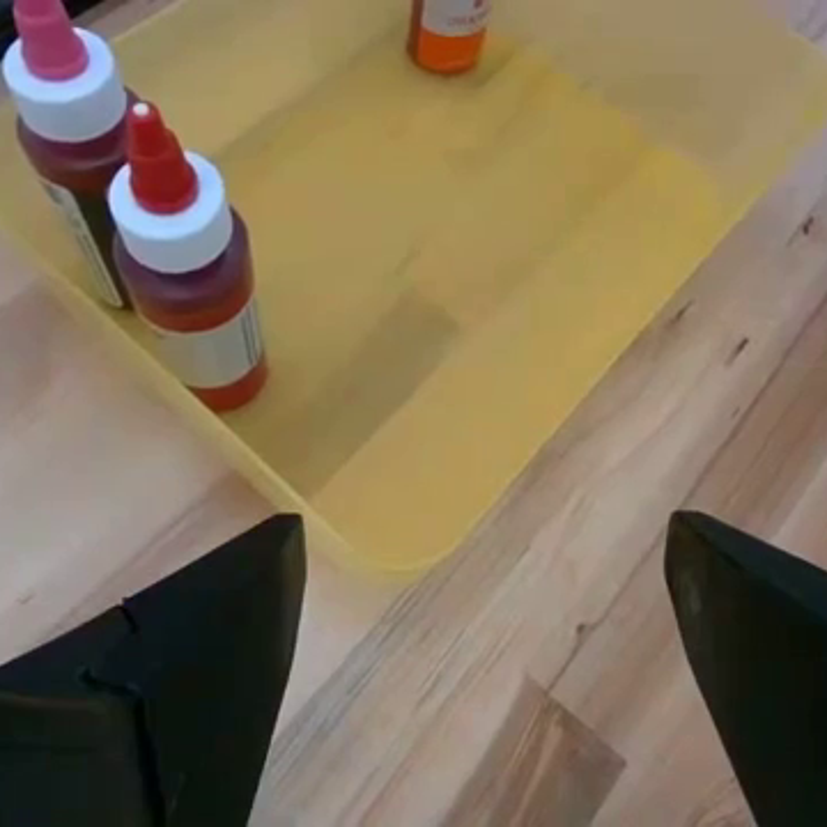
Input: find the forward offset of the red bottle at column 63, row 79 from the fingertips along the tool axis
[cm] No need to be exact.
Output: 10 cm
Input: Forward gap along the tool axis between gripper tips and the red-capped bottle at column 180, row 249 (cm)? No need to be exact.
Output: 8 cm
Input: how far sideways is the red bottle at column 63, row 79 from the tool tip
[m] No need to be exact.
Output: 0.10 m left
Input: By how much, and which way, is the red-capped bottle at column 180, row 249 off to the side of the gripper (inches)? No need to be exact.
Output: 3 in left
